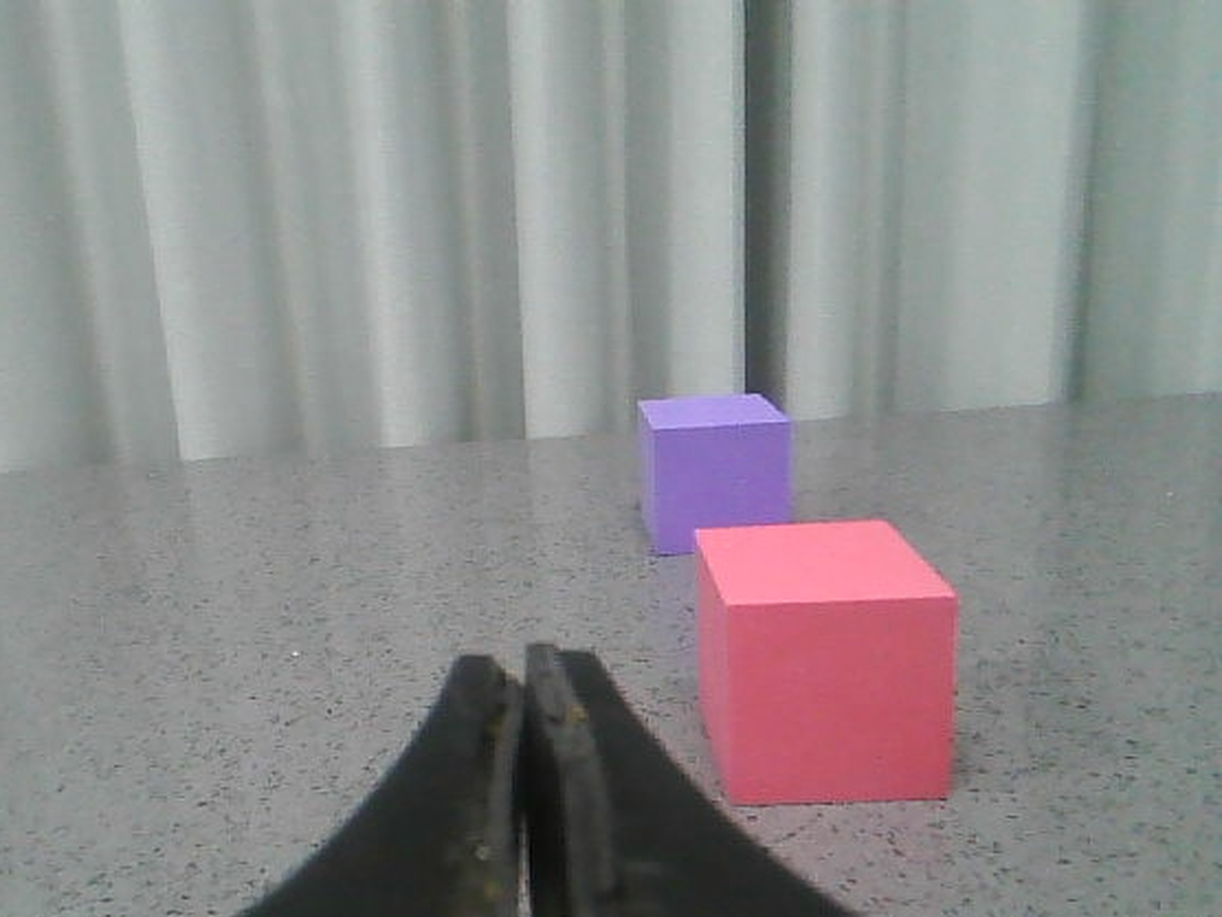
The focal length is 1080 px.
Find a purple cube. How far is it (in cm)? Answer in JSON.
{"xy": [717, 451], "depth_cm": 47.8}
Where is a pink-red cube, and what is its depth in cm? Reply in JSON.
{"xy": [829, 625], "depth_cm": 28.2}
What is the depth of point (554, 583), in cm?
46.2
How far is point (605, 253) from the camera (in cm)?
70.3
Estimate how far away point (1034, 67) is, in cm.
66.0
